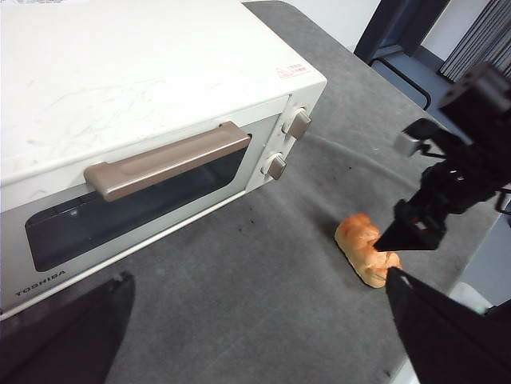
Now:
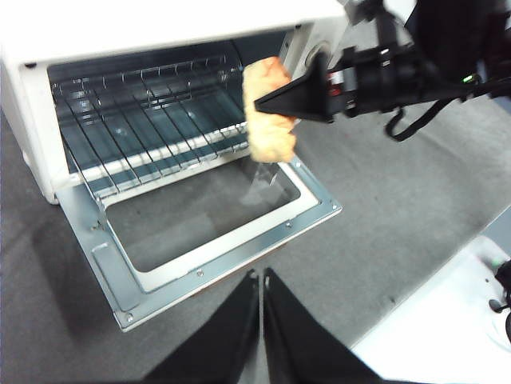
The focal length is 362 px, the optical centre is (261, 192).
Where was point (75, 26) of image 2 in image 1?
[20, 141]
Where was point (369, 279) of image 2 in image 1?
[361, 352]
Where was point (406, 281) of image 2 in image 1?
[398, 347]
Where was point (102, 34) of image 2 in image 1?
[56, 149]
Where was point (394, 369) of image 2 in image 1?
out of view
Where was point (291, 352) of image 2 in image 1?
on the gripper
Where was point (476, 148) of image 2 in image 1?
hidden
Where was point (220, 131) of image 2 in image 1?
[192, 205]
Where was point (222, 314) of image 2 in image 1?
on the gripper
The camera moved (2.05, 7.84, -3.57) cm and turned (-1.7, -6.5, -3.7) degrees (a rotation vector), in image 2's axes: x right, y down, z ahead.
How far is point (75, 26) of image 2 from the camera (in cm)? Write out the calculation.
Match in image 1: (20, 141)
Lens distortion: small
With the camera's turn undone = (20, 141) rotated by (1.7, 6.5, 3.7) degrees = (78, 120)
Shift in y = 120 - 26 = 94 px
Pixels from centre = 120 - 192 = -72 px
Depth = (focal length * move down - pixels from centre * move ahead) / shift = (362 * 7.84 - (-72) * (-3.57)) / 94 = (2838.08 - 257.04) / 94 = 2581.04 / 94 = 27.5 cm
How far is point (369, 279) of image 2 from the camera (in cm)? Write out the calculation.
Match in image 1: (361, 352)
Lens distortion: small
With the camera's turn undone = (361, 352) rotated by (1.7, 6.5, 3.7) degrees = (394, 353)
Shift in y = 353 - 279 = 74 px
Pixels from centre = 353 - 192 = 161 px
Depth = (focal length * move down - pixels from centre * move ahead) / shift = (362 * 7.84 - 161 * (-3.57)) / 74 = (2838.08 - (-574.77)) / 74 = 3412.85 / 74 = 46.1 cm
